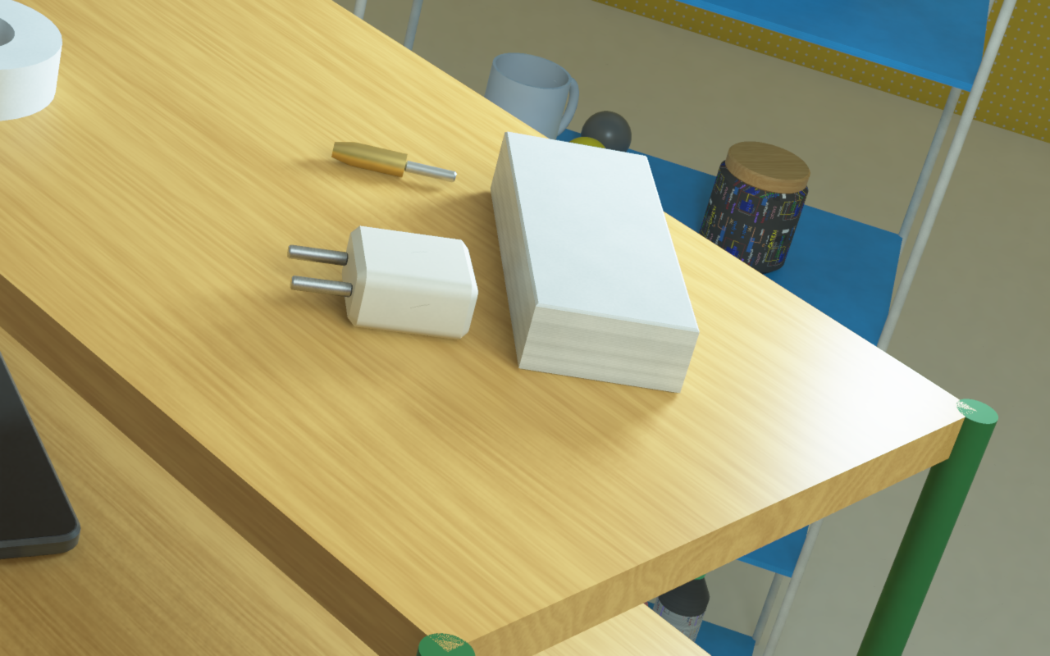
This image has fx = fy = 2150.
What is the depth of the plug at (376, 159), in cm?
74.6
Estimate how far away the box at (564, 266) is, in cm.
69.6
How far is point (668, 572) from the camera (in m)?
0.595
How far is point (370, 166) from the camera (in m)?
0.742
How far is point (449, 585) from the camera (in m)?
0.552
